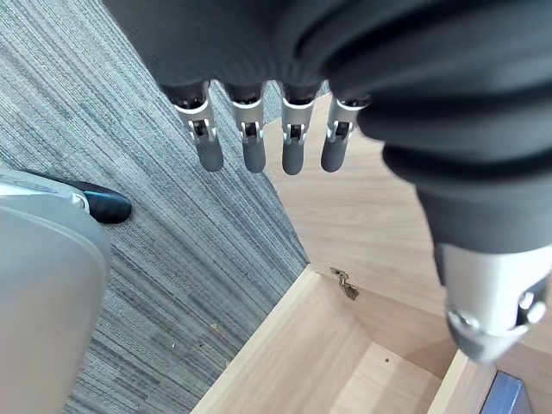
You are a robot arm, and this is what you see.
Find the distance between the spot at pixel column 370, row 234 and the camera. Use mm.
497
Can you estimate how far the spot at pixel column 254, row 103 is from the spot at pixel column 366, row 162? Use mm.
321
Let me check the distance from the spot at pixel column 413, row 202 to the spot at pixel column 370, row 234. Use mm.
127
